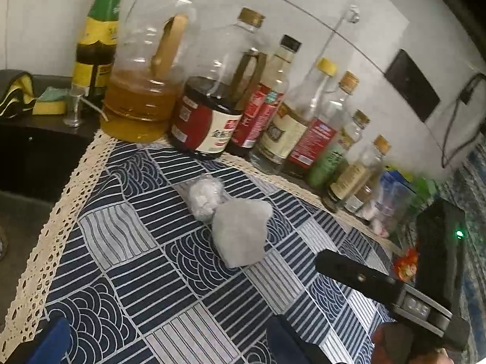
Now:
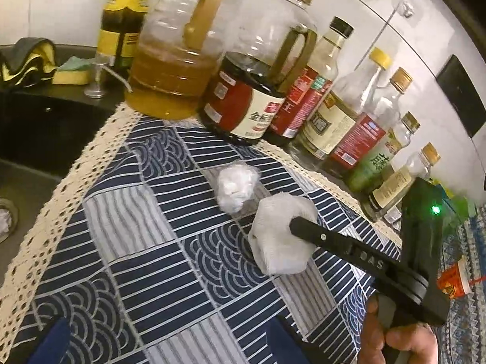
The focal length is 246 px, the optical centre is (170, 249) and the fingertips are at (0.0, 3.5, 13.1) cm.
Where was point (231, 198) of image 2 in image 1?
[204, 209]
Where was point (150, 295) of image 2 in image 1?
[142, 293]
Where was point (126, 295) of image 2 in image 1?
[122, 295]
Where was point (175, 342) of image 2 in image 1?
[168, 330]
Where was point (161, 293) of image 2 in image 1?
[151, 291]
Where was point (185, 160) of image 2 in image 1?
[159, 178]
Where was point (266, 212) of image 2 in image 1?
[232, 217]
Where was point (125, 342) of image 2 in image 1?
[127, 334]
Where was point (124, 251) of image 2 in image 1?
[116, 259]
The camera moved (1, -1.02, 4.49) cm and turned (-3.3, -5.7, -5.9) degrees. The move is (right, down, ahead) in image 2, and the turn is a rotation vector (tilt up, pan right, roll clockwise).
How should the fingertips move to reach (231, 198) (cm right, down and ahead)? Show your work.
Same point in image 1: (204, 209)
Lens distortion: small
With the camera's turn undone = (204, 209) rotated by (3.3, 5.7, 5.9) degrees = (235, 198)
Parallax in x = 235 − 231 = 4 px, too small to triangulate
Estimated depth ≈ 24.0 cm
Right of the camera ≈ 6.3 cm
Down from the camera ≈ -5.2 cm
From the fingertips = (right, down, depth) − fingertips = (6.3, -5.2, 24.0) − (0.0, 3.5, 13.1) = (6.3, -8.7, 10.9) cm
Would closing now pinch that exact spot? no
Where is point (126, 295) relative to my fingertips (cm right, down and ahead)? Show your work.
Same point in image 1: (122, 295)
Lens distortion: small
With the camera's turn undone = (122, 295) rotated by (3.3, 5.7, 5.9) degrees = (144, 276)
Parallax in y = 276 − 295 = -19 px
Pixels from centre = 276 − 249 = 27 px
Depth = (focal length × move down − pixels from centre × move ahead) / parallax = (246 × (-1.02) − 27 × 4.49) / (-19) = (-250.92 − 121.23) / (-19) = -372.15 / (-19) = 19.6 cm
Right of the camera = (x − centre x) × depth / focal length = (126 − 170) × 19.6 / 246 = -3.5 cm
Down from the camera = (y − centre y) × depth / focal length = (295 − 249) × 19.6 / 246 = 3.7 cm
From the fingertips = (right, down, depth) − fingertips = (-3.5, 3.7, 19.6) − (0.0, 3.5, 13.1) = (-3.5, 0.2, 6.5) cm
Would closing now pinch that exact spot? no
